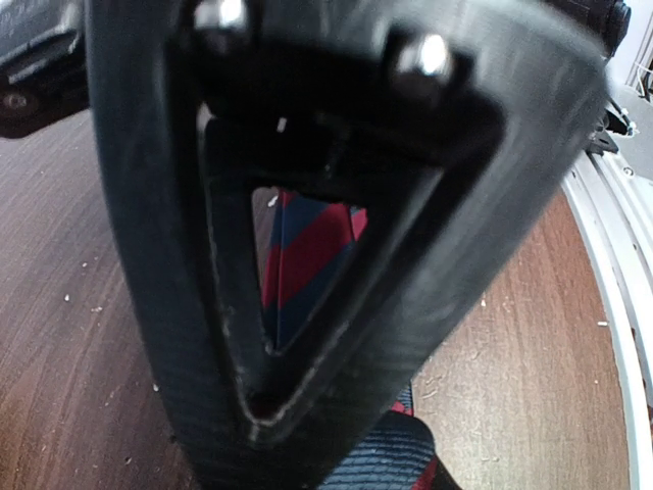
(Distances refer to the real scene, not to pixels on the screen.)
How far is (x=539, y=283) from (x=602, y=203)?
10.9 cm

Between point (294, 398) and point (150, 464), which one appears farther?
point (150, 464)

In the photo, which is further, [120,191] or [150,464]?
[150,464]

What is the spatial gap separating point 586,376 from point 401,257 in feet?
0.462

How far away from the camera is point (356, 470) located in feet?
0.197

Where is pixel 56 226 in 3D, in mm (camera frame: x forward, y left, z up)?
(173, 182, 19)

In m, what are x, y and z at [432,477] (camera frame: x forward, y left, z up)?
(0.062, -0.021, -0.048)

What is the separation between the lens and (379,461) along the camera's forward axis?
62 millimetres

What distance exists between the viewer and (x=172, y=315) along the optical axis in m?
0.037

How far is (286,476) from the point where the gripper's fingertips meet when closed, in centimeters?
5.5

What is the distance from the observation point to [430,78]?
3.1 cm

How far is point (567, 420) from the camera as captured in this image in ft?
0.349

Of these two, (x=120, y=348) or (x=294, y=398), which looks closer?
(x=294, y=398)

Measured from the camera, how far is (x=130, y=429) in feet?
0.344

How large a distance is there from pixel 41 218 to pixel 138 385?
0.160 m

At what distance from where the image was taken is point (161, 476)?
95 mm

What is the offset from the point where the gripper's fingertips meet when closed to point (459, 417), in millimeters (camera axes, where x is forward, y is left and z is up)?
(19, -45, -7)

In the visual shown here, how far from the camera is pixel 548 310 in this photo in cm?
13.9

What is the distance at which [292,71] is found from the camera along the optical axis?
34mm

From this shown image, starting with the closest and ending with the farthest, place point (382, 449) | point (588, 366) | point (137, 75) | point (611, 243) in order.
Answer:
1. point (137, 75)
2. point (382, 449)
3. point (588, 366)
4. point (611, 243)

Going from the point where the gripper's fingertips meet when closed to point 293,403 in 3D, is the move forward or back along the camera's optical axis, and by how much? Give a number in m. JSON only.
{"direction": "back", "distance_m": 0.052}

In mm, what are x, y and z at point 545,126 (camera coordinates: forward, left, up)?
(31, -23, 14)

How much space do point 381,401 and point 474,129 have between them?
34mm

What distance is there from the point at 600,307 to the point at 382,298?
0.167 m

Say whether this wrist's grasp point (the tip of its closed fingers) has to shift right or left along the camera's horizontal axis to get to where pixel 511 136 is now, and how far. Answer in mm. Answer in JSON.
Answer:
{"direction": "right", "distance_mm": 17}

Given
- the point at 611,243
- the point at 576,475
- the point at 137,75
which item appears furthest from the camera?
the point at 611,243
